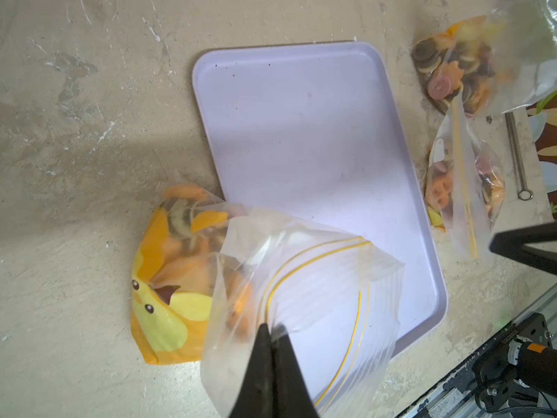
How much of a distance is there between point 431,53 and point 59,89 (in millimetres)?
475

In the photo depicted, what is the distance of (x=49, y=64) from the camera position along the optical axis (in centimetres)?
20.0

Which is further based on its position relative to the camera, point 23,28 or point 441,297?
point 441,297

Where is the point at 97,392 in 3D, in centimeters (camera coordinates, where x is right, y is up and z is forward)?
(-15.5, -14.6, 19.6)

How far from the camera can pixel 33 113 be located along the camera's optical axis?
193 mm

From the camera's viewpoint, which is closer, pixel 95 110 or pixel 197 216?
pixel 197 216

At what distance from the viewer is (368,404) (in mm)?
297

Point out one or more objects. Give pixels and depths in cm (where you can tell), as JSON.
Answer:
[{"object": "ziploc bag", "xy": [318, 289]}, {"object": "cookies", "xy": [188, 224], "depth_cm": 17.8}]

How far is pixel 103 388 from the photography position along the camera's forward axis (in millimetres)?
198

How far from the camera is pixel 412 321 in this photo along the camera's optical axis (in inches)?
13.04

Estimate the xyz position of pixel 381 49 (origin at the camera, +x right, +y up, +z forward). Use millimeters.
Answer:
(154, 224, 354)

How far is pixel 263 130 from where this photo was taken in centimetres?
26.8

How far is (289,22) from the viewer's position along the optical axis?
11.66 inches

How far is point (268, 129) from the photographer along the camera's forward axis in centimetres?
27.1

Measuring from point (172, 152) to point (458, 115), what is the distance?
32.8 cm

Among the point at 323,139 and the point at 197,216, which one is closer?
the point at 197,216

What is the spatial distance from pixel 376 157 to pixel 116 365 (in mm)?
363

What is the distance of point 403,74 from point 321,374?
413 mm
